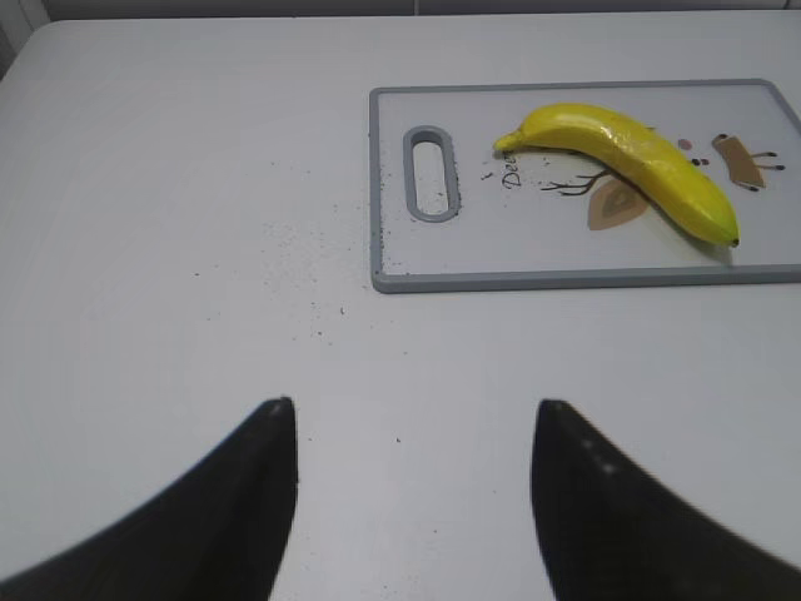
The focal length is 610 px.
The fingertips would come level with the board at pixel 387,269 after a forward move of 11.7 inches.
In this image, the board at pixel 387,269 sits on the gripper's left.
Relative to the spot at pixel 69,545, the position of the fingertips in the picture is higher.
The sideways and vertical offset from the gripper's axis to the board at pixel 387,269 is 0.6 inches to the left and 2.6 inches down.
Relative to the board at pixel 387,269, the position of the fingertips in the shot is lower.
